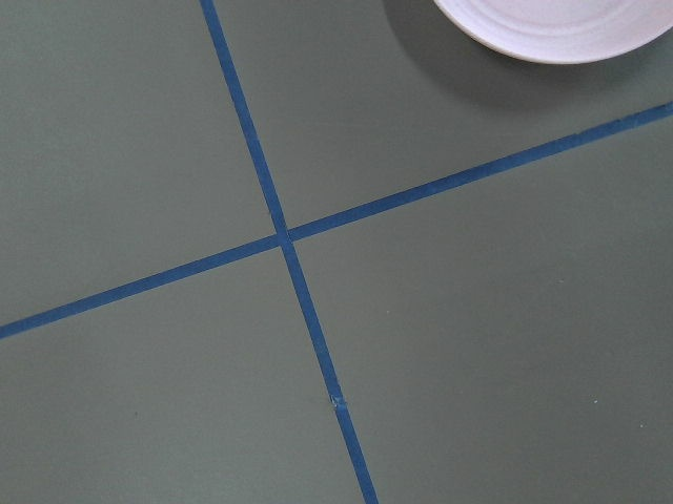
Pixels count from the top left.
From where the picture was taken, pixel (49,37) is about 393 mm away.
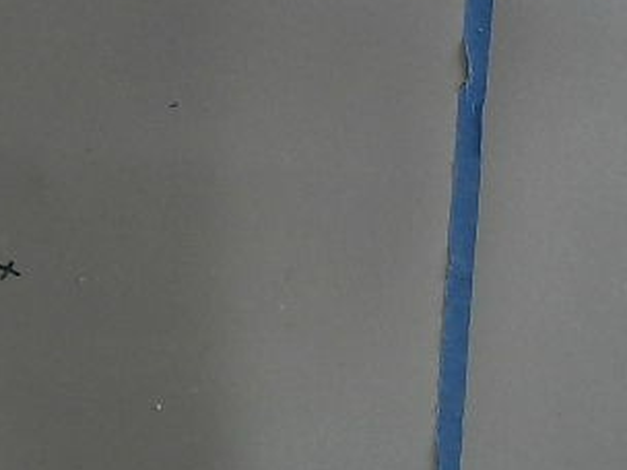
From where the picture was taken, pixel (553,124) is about 348 mm away.
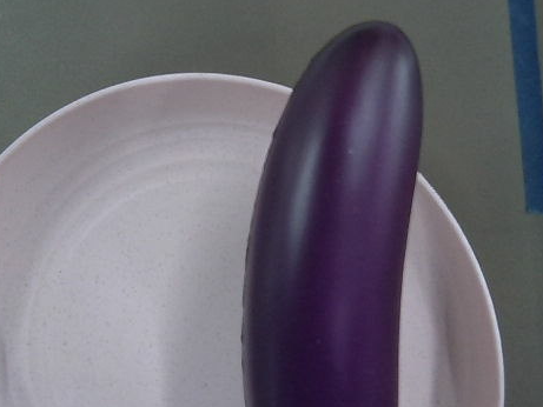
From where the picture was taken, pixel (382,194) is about 156 mm away.
